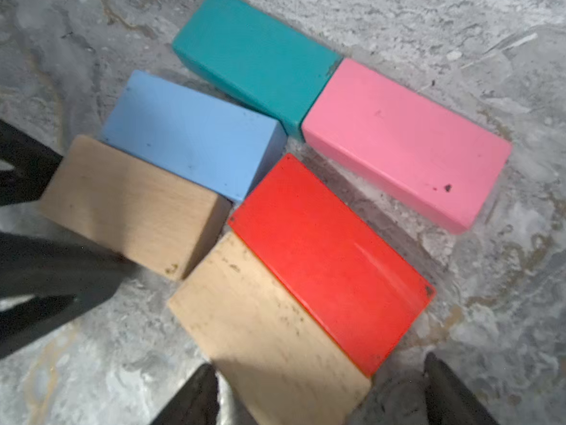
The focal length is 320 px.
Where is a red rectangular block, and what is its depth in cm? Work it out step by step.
Location: (330, 260)
Edges: (252, 191), (403, 335)
Size in the image = sqrt((403 - 252)^2 + (335 - 191)^2) = 209 px
True size ≈ 5.7 cm
Distance = focal length * true size / size in the image = 320 * 5.7 / 209 = 8.7 cm
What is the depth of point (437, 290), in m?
0.102
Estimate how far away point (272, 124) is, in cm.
10.4
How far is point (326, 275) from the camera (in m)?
0.092
